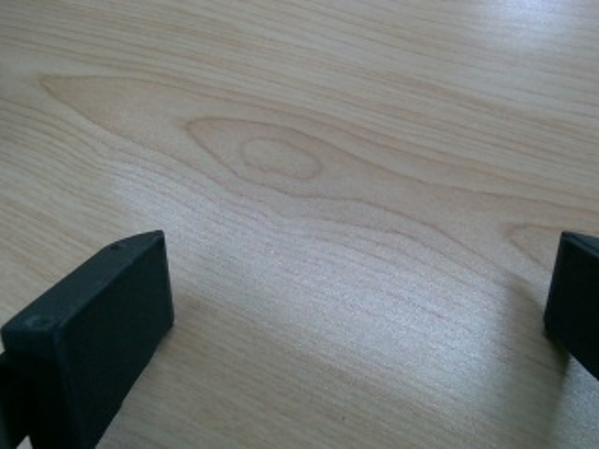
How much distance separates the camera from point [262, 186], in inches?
About 4.6 inches from the camera.

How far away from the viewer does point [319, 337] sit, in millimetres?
Looks like 96 millimetres.

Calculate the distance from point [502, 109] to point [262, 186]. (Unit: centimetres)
Roughly 7.8 centimetres.

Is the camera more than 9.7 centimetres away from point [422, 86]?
yes

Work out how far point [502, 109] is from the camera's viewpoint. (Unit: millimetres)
It's roughly 124 millimetres from the lens.

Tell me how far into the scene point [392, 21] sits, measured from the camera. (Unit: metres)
It's 0.146 metres away.

